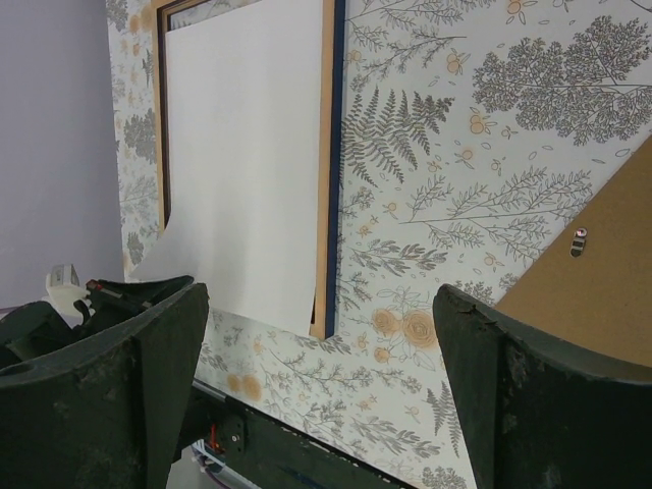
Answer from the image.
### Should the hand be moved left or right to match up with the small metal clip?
right

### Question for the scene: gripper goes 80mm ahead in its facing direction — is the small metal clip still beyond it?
yes

